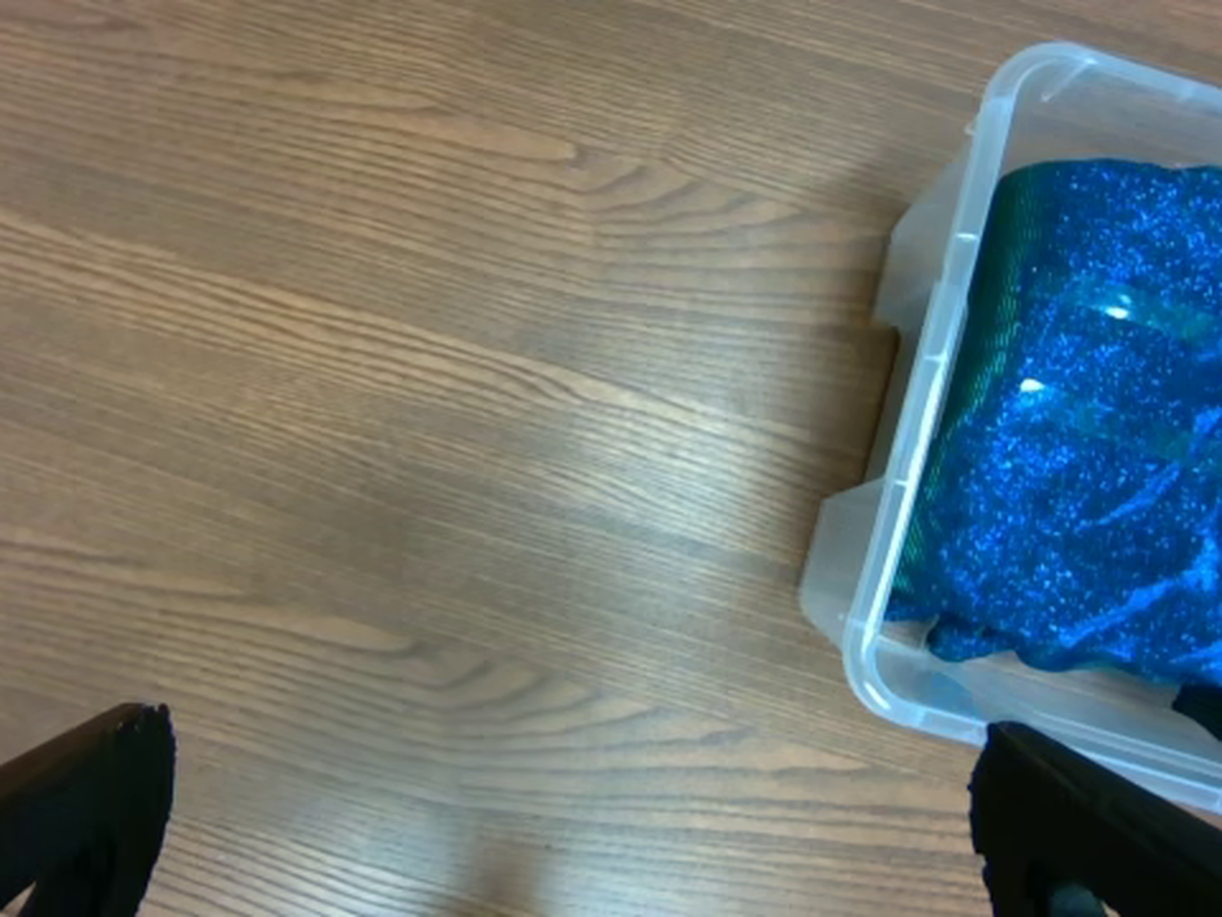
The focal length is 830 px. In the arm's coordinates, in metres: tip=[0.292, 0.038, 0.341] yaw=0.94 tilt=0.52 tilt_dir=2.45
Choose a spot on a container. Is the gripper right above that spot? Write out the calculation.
Container: pixel (1078, 103)
Going straight down, the gripper lands at: (543, 567)
Offset right in the picture: about 0.216 m
Offset up in the picture: about 0.200 m
Picture right, in the arm's axes = (cos(yaw), sin(yaw)) = (cos(0.94), sin(0.94)) = (0.590, 0.808)
Picture up, in the arm's axes = (-sin(yaw), cos(yaw)) = (-0.808, 0.590)
Move = offset right * picture right + offset up * picture up = 0.216 * (0.590, 0.808) + 0.200 * (-0.808, 0.590) = (-0.034, 0.293) m
Goal = tip + move = (0.292, 0.038) + (-0.034, 0.293) = (0.258, 0.331) m
Distance to move = sqrt((-0.034)^2 + 0.293^2) = 0.295 m
Lined up (within 0.02 m)? 0.295 >= 0.02, so no
